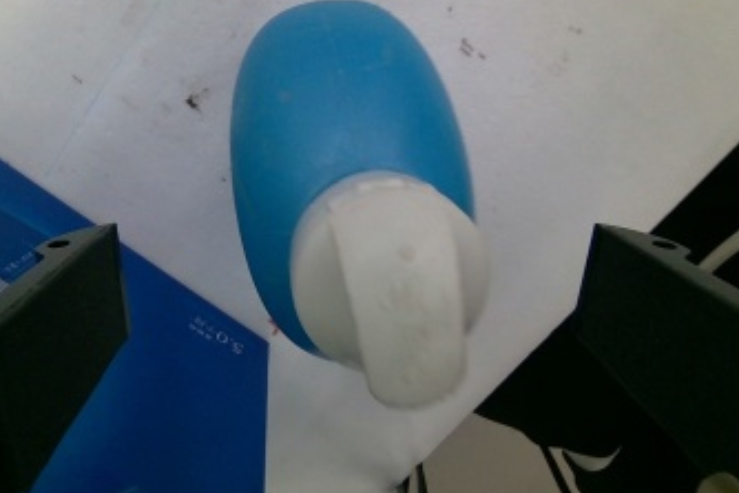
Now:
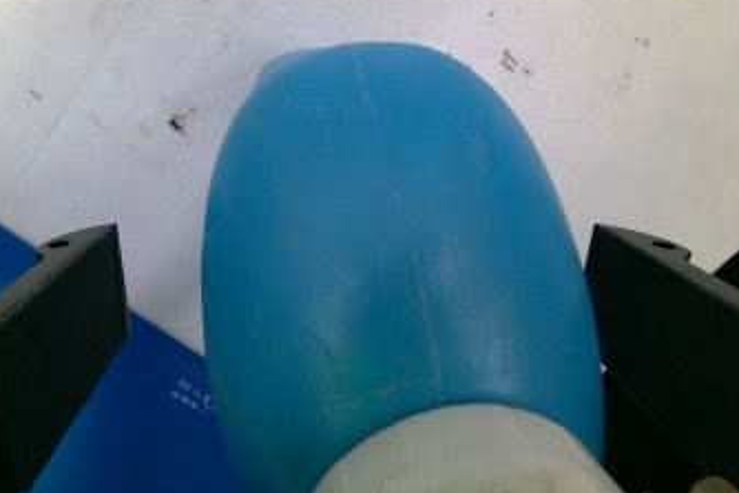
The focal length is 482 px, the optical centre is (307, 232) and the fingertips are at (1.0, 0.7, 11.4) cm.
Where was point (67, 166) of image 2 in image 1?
[101, 140]
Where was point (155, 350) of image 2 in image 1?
[173, 295]
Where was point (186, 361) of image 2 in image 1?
[200, 306]
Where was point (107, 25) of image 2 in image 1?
[136, 21]
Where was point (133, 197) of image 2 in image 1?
[156, 166]
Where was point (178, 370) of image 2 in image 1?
[193, 310]
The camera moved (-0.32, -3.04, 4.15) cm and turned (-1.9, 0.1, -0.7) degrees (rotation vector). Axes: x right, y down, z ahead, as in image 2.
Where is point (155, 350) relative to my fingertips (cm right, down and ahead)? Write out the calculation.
Same point in image 1: (173, 295)
Lens distortion: small
Without the rotation = (173, 295) rotated by (1.9, -0.1, 0.7) degrees = (172, 277)
Shift in y = 277 − 350 = -73 px
Pixels from centre = 277 − 232 = 45 px
Depth = (focal length × move down − pixels from centre × move ahead) ÷ shift = (482 × (-3.04) − 45 × 4.15) ÷ (-73) = (-1465.28 − 186.75) ÷ (-73) = -1652.03 ÷ (-73) = 22.6 cm
Right of the camera = (x − centre x) × depth ÷ focal length = (155 − 307) × 22.6 ÷ 482 = -7.1 cm
Down from the camera = (y − centre y) × depth ÷ focal length = (350 − 232) × 22.6 ÷ 482 = 5.5 cm
From the fingertips = (right, down, depth) − fingertips = (-7.1, 5.5, 22.6) − (1.0, 0.7, 11.4) = (-8.1, 4.8, 11.2) cm
Would closing now pinch that exact spot? no
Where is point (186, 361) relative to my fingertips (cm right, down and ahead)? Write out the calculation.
Same point in image 1: (200, 306)
Lens distortion: small
Without the rotation = (200, 306) rotated by (1.9, -0.1, 0.7) degrees = (199, 288)
Shift in y = 288 − 361 = -73 px
Pixels from centre = 288 − 232 = 56 px
Depth = (focal length × move down − pixels from centre × move ahead) ÷ shift = (482 × (-3.04) − 56 × 4.15) ÷ (-73) = (-1465.28 − 232.4) ÷ (-73) = -1697.68 ÷ (-73) = 23.3 cm
Right of the camera = (x − centre x) × depth ÷ focal length = (186 − 307) × 23.3 ÷ 482 = -5.8 cm
Down from the camera = (y − centre y) × depth ÷ focal length = (361 − 232) × 23.3 ÷ 482 = 6.2 cm
From the fingertips = (right, down, depth) − fingertips = (-5.8, 6.2, 23.3) − (1.0, 0.7, 11.4) = (-6.8, 5.5, 11.9) cm
Would closing now pinch that exact spot? no
